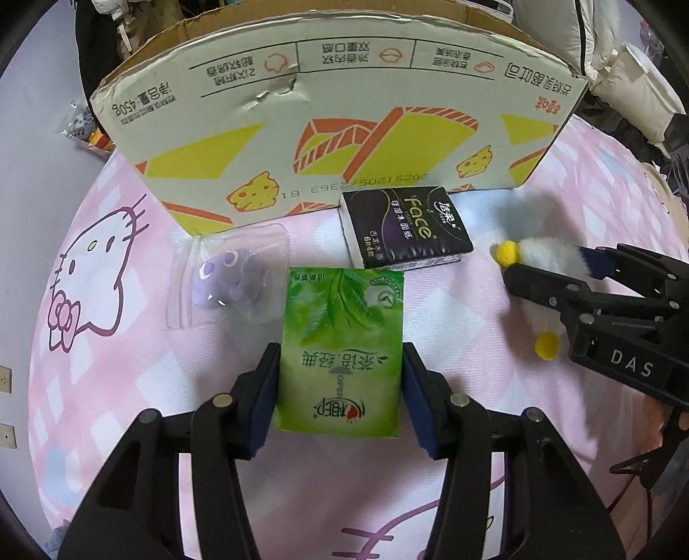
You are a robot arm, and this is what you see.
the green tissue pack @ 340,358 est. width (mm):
48
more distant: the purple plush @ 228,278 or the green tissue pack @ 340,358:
purple plush
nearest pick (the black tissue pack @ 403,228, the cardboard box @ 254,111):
cardboard box
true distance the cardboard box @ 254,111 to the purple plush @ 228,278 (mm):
79
